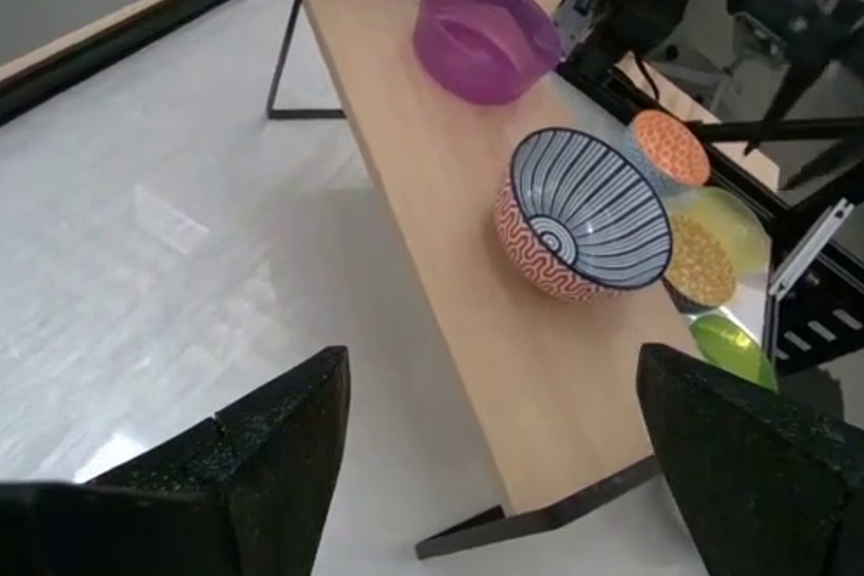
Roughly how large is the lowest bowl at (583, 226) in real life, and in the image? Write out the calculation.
Physical size ~ 11.4 cm
Edge pixels: (536, 132), (617, 294)
Apparent size = sqrt((617 - 536)**2 + (294 - 132)**2) = 181 px
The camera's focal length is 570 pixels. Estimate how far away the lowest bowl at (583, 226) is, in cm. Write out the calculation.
Depth = focal length * physical size / apparent size = 570 * 11.4 / 181 = 35.9 cm
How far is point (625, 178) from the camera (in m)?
0.38
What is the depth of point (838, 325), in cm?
84.9
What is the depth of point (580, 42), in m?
0.73
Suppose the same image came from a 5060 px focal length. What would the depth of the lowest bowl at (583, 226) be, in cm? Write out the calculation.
Depth = focal length * physical size / apparent size = 5060 * 11.4 / 181 = 318.7 cm
